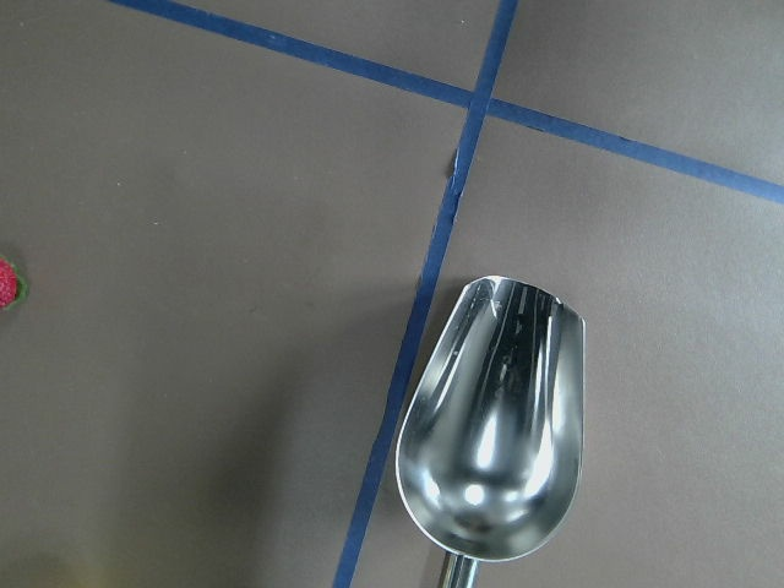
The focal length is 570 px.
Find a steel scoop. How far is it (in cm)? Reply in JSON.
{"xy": [496, 415], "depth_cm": 30.4}
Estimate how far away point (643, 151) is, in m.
0.332
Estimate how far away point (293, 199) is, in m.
0.322
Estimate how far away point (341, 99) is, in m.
0.322
